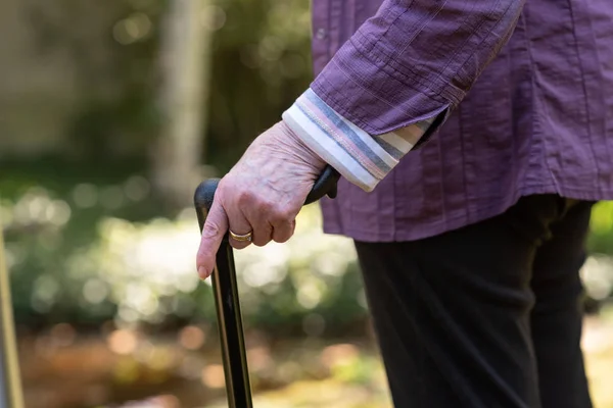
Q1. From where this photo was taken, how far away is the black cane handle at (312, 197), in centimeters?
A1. roughly 108.9 cm

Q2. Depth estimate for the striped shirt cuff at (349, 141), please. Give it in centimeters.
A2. roughly 107.9 cm

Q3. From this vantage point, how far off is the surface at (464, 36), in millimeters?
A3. roughly 1057 mm

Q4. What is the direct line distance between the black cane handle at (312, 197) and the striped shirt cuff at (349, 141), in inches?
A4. roughly 2.3 in

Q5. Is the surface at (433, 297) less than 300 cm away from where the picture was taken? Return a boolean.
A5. true

